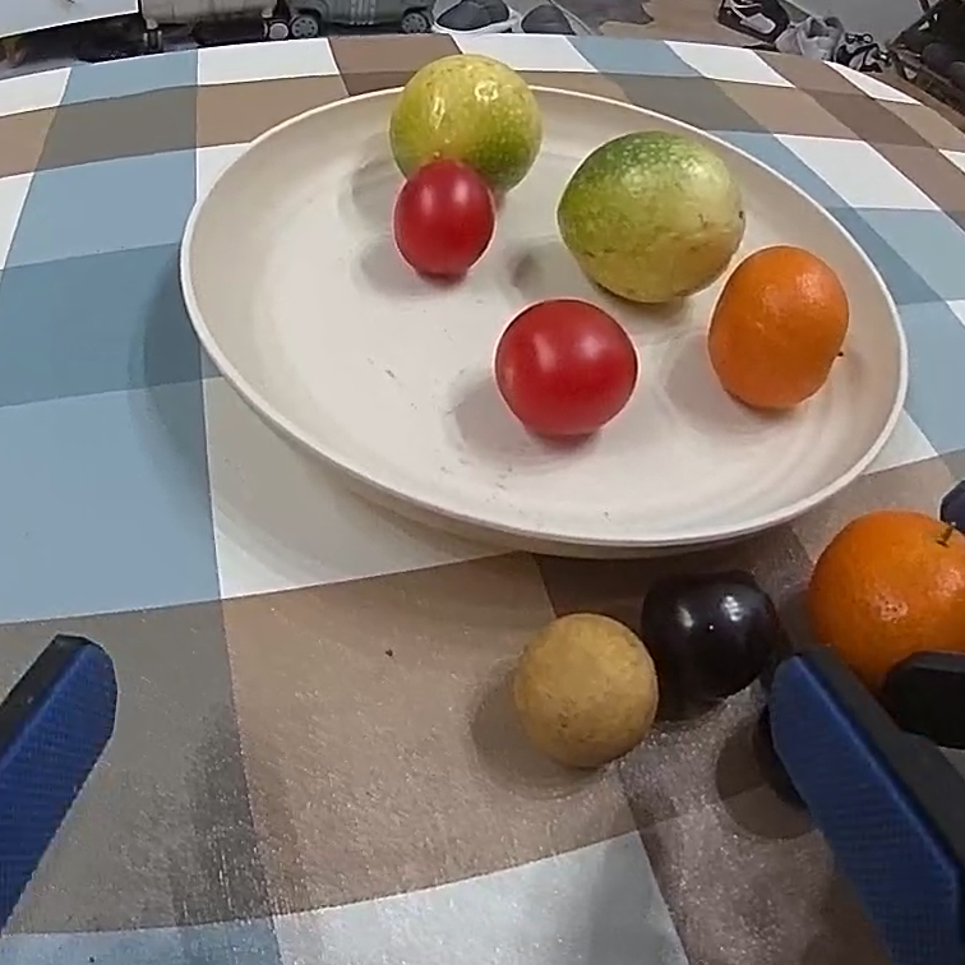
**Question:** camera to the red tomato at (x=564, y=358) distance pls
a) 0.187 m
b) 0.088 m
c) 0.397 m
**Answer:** a

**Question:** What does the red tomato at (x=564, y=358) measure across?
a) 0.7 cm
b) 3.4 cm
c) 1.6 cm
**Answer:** b

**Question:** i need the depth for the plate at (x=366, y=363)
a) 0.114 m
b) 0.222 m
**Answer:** b

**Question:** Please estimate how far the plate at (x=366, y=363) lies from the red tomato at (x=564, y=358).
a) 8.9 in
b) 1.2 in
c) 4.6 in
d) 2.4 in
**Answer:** d

